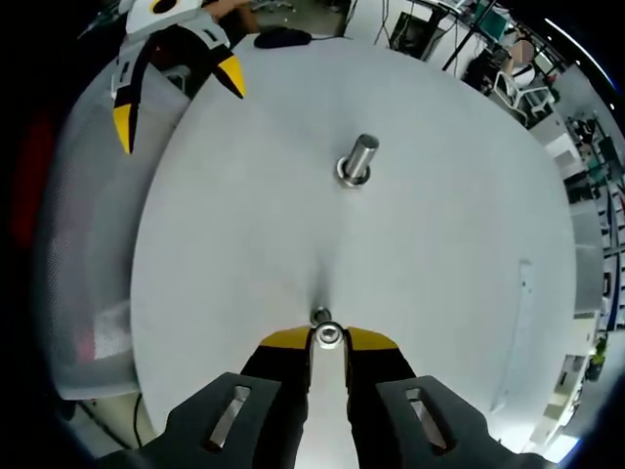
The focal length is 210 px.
The surface at (x=450, y=382) and the surface at (x=201, y=346) sit about 30.0 cm from each other.
The surface at (x=479, y=247) and the surface at (x=260, y=212) sit about 28.1 cm from each other.
The surface at (x=195, y=117) and the surface at (x=326, y=191) sit about 21.9 cm from each other.
The camera sees the surface at (x=479, y=247) at a depth of 22.2 cm.
The estimated depth of the surface at (x=195, y=117) from the camera is 21.7 cm.
Looking through the camera, the surface at (x=326, y=191) is about 21.1 cm away.
